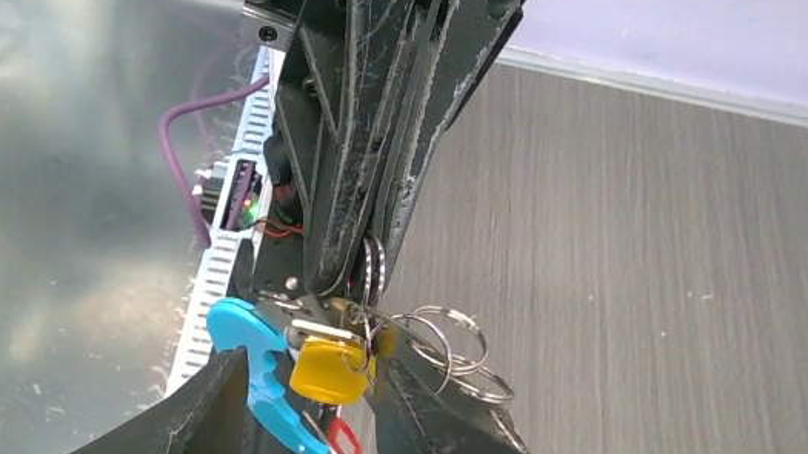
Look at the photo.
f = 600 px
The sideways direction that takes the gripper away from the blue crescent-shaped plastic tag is right.
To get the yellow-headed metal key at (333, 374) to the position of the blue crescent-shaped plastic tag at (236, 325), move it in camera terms 3.1 cm to the left, 1.1 cm up and 4.0 cm forward.
